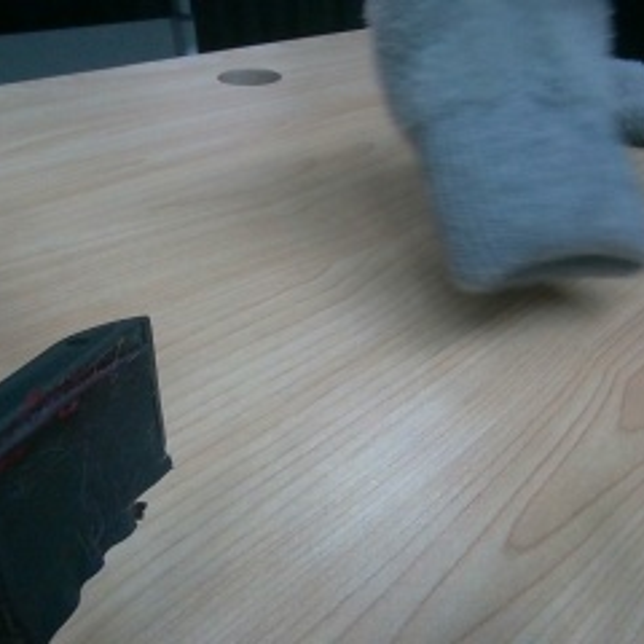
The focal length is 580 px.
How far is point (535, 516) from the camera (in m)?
0.153
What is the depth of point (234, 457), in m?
0.164
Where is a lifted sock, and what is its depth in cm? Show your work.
Pixel: (519, 132)
Endpoints: (414, 149), (615, 112)
Size in pixels = √((615 - 414)² + (149 - 112)²) = 204 px
Real size ≈ 7.5 cm
Distance from the camera = focal length × real size / size in pixels = 580 × 7.5 / 204 = 21.3 cm
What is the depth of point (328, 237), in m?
0.267
